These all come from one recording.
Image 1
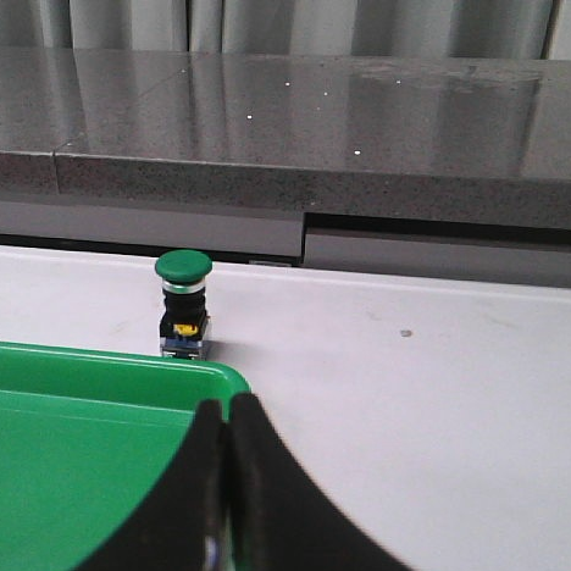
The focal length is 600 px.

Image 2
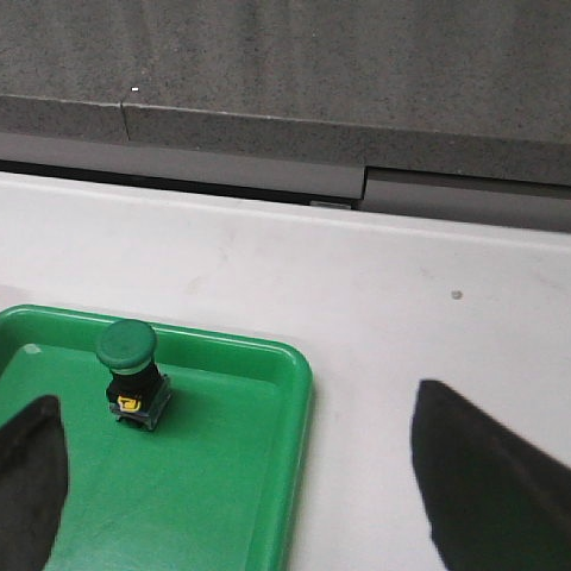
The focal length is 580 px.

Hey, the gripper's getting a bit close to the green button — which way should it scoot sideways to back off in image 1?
Right.

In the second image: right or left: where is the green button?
Left.

